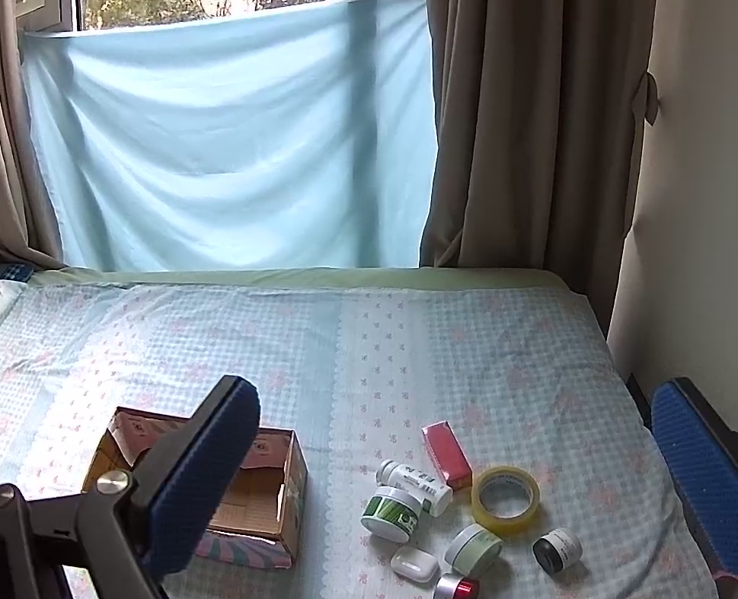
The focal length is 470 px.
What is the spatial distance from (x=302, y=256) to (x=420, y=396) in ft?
2.268

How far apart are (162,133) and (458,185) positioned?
2.697 feet

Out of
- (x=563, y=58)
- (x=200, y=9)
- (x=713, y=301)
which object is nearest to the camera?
(x=713, y=301)

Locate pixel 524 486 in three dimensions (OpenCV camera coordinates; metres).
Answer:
(0.208, 0.270, 0.597)

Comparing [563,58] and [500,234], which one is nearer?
[563,58]

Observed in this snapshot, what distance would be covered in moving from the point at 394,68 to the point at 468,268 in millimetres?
519

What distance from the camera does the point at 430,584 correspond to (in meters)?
0.521

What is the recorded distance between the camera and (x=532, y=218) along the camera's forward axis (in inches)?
39.89

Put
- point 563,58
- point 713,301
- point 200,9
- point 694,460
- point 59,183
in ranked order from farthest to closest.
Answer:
point 59,183, point 200,9, point 563,58, point 713,301, point 694,460

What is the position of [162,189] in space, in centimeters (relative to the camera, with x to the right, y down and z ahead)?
(-61.5, -29.9, 124.8)

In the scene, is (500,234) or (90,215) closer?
(500,234)

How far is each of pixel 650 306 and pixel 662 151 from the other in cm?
33.9

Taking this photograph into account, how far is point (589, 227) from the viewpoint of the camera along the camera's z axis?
3.284ft

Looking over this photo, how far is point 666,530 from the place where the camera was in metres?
0.497

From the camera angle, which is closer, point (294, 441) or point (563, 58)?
point (294, 441)

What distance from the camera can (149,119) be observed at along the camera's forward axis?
1.128 meters

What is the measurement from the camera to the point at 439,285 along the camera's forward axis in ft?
3.351

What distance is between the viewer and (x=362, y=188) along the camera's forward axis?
121.4 centimetres

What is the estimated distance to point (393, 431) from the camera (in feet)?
2.394

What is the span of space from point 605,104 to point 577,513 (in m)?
0.798

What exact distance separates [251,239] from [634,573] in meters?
1.213

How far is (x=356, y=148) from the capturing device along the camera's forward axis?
1.150 metres

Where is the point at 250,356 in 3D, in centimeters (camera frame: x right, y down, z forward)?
(-23.3, 11.3, 88.7)
